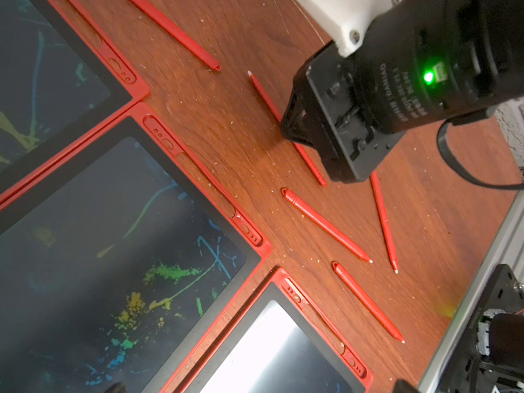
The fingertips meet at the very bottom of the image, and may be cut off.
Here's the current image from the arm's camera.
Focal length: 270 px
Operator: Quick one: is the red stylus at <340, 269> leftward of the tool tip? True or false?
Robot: false
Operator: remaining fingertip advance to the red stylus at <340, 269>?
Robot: 14.7 centimetres
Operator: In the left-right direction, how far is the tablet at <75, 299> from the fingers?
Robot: 11.5 centimetres to the left
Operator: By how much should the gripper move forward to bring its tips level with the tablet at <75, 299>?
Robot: 6.9 centimetres
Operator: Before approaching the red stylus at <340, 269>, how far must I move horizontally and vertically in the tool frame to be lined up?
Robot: 7.3 centimetres to the right and 5.0 centimetres down
